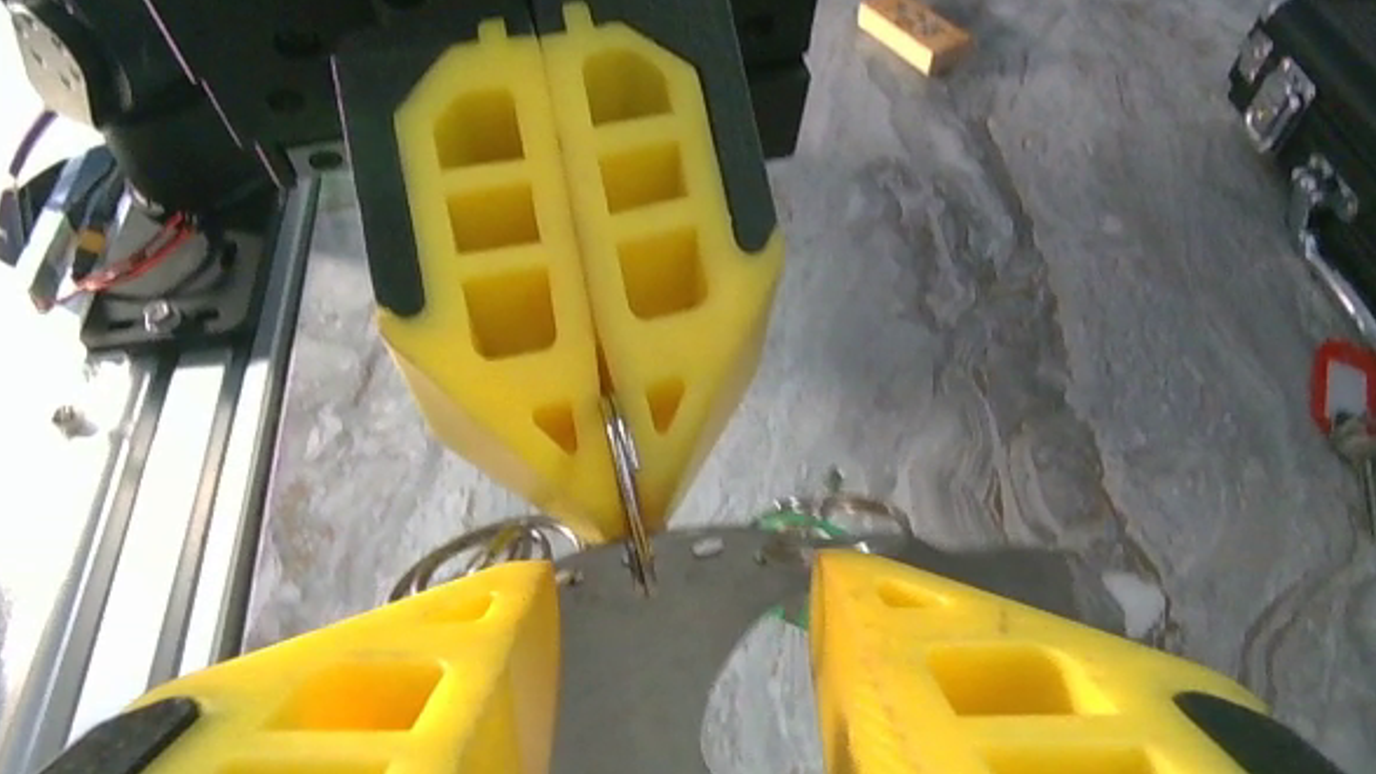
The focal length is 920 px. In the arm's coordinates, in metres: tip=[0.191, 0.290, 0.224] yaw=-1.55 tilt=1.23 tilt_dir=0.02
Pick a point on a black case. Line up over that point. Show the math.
Black case: at (1342, 90)
Where the gripper would land: (685, 664)
Gap right in the picture ≈ 0.281 m
Gap up in the picture ≈ 0.275 m
Picture right, in the arm's axes = (cos(yaw), sin(yaw)) = (cos(-1.55), sin(-1.55)) = (0.021, -1.000)
Picture up, in the arm's axes = (-sin(yaw), cos(yaw)) = (1.000, 0.021)
Move = gap right · picture right + gap up · picture up = 0.281 · (0.021, -1.000) + 0.275 · (1.000, 0.021) = (0.281, -0.275) m
New position = tip + move = (0.191, 0.290) + (0.281, -0.275) = (0.472, 0.015) m
Distance to move = √(0.281² + (-0.275)²) = 0.393 m
Already lined up (within 0.02 m)? 0.393 ≥ 0.02, so no
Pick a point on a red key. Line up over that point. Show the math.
Red key: at (1346, 397)
Where the gripper would land: (685, 664)
Gap right in the picture ≈ 0.256 m
Gap up in the picture ≈ 0.164 m
Picture right, in the arm's axes = (cos(yaw), sin(yaw)) = (cos(-1.55), sin(-1.55)) = (0.021, -1.000)
Picture up, in the arm's axes = (-sin(yaw), cos(yaw)) = (1.000, 0.021)
Move = gap right · picture right + gap up · picture up = 0.256 · (0.021, -1.000) + 0.164 · (1.000, 0.021) = (0.169, -0.253) m
New position = tip + move = (0.191, 0.290) + (0.169, -0.253) = (0.360, 0.037) m
Distance to move = √(0.169² + (-0.253)²) = 0.304 m
Already lined up (within 0.02 m)? 0.304 ≥ 0.02, so no
